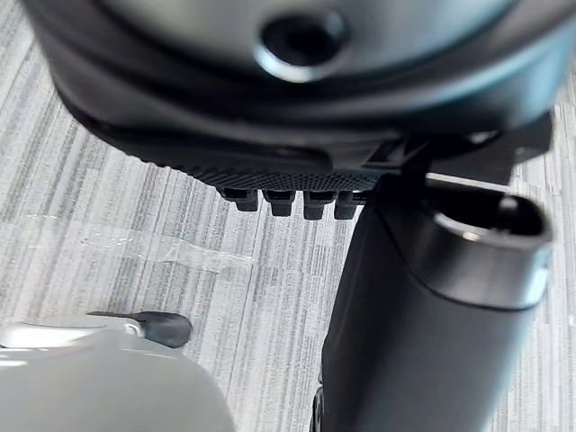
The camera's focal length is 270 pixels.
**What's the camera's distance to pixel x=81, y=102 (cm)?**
It's about 6 centimetres away.

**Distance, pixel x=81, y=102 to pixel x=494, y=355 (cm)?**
It comes to 10 centimetres.

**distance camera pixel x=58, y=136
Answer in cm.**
Pixel x=58, y=136 sits about 52 centimetres away.

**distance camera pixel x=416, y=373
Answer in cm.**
It's roughly 5 centimetres from the lens.

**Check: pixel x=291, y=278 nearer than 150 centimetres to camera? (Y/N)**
Y

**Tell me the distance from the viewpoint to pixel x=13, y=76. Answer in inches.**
About 20 inches from the camera.

